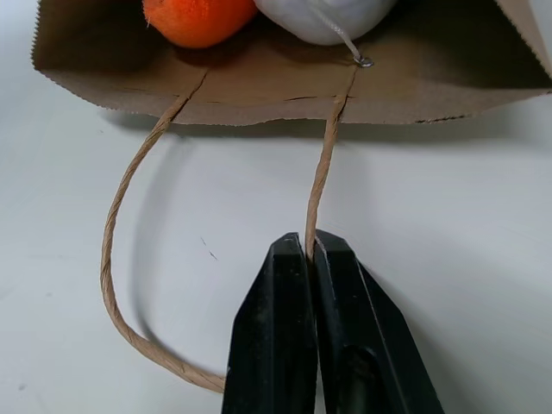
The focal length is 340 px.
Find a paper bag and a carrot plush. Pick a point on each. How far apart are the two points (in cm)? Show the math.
Paper bag: pixel (435, 72), depth ≈ 11.2 cm
Carrot plush: pixel (192, 23), depth ≈ 13.2 cm
Difference in the image plane ≈ 9.0 cm
Depth difference = 13.2 − 11.2 = 2.0 cm
Total distance = √(difference in the image plane² + depth difference²) = √(9.0² + 2.0²) = 9.2 cm
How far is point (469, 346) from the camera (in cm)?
8.7
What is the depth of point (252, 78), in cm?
14.2
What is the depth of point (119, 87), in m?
0.15
